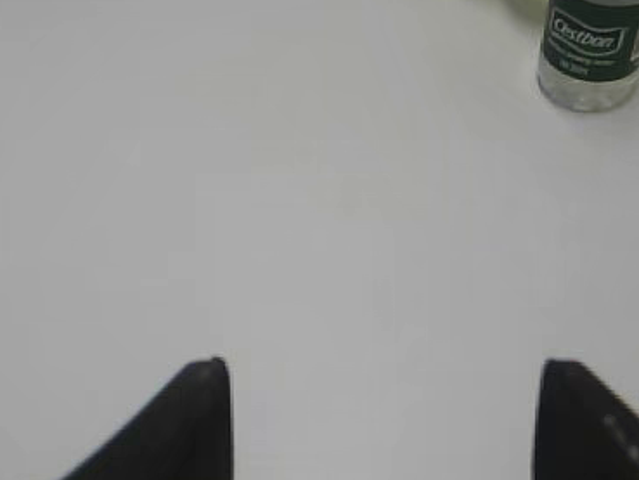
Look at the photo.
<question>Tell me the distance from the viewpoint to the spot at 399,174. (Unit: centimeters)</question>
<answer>46.7 centimeters.</answer>
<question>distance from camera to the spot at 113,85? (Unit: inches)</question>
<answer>20.6 inches.</answer>
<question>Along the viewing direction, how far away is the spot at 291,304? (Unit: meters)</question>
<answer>0.416 meters.</answer>
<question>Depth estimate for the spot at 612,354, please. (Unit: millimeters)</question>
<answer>389 millimeters.</answer>
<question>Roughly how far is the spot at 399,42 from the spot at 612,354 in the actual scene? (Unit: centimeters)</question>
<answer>24.7 centimeters.</answer>
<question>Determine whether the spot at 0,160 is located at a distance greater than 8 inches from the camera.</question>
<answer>Yep.</answer>
